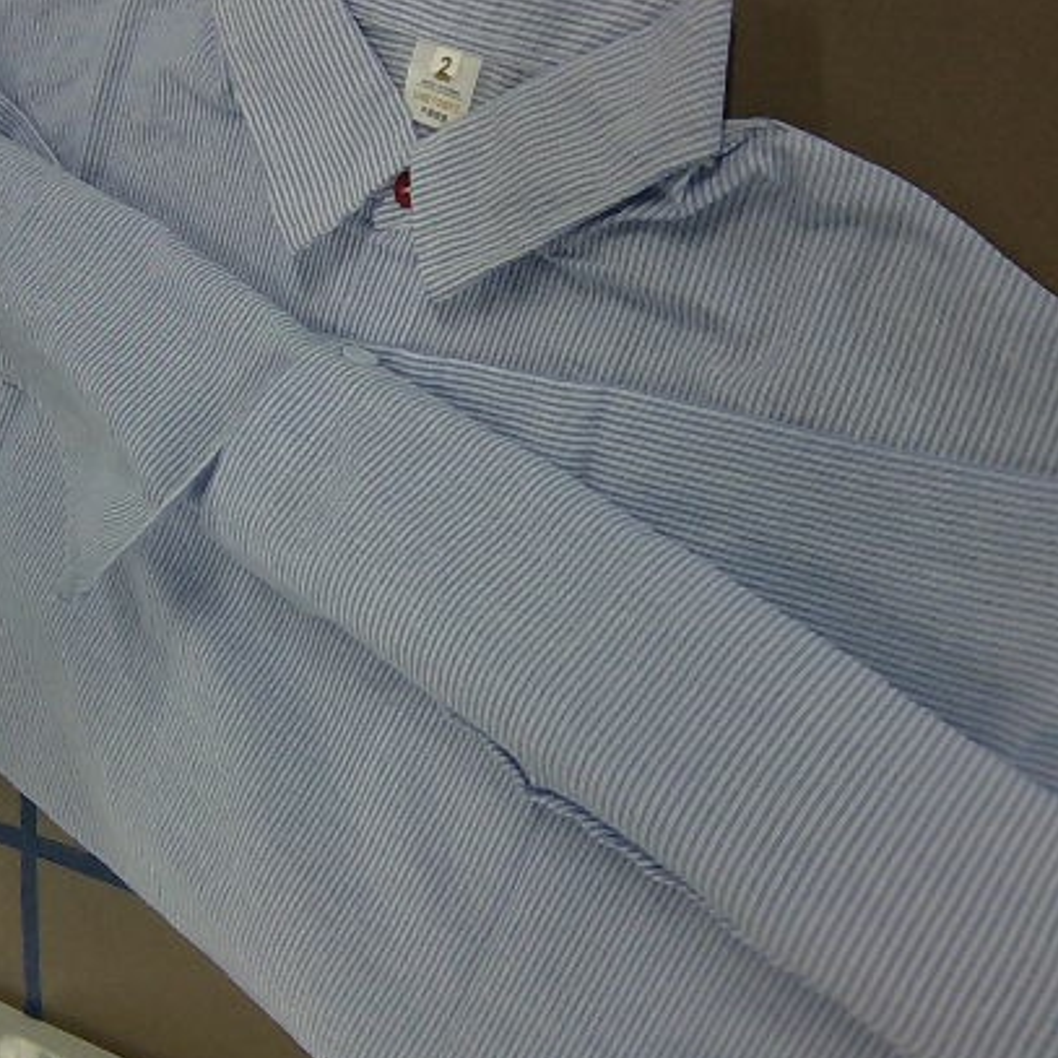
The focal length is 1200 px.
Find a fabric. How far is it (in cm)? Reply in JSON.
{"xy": [580, 601], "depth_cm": 33.1}
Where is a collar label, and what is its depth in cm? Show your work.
Location: (443, 74)
Edges: (429, 126), (449, 48)
Size in the image = sqrt((449 - 429)^2 + (126 - 48)^2) = 81 px
Real size: about 2.4 cm
Depth = focal length * real size / size in the image = 1200 * 2.4 / 81 = 35.6 cm
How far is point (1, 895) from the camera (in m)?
0.529
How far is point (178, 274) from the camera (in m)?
0.429
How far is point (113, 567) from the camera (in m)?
0.453
